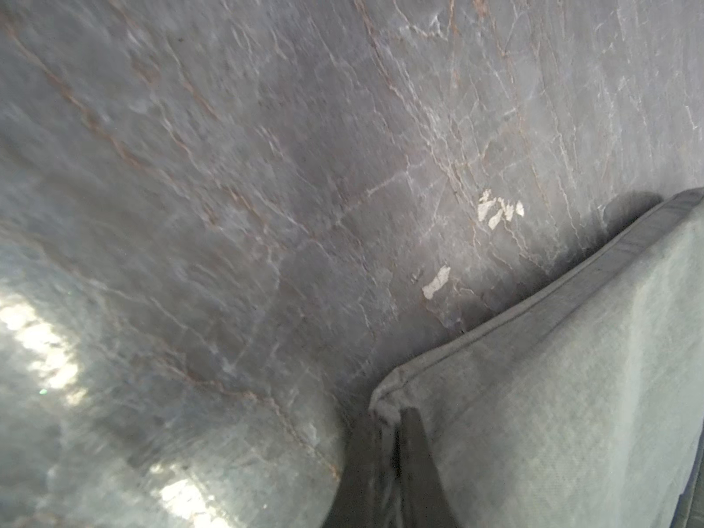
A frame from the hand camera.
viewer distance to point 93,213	86 millimeters
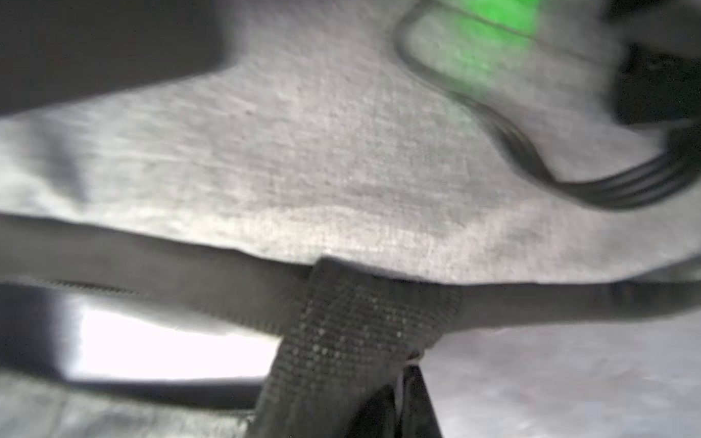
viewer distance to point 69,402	110 millimeters
